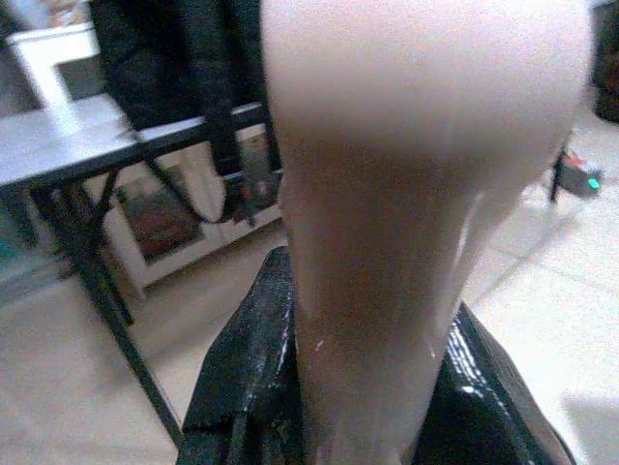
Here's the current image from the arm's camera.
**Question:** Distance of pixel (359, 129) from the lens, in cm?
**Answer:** 5.0 centimetres

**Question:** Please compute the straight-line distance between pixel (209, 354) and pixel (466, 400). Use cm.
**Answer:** 4.0 centimetres

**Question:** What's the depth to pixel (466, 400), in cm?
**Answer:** 5.5 centimetres

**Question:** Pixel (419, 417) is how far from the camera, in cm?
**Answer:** 5.8 centimetres

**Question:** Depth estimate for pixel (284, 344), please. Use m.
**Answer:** 0.059 metres

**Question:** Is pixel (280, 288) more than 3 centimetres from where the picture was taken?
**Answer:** yes

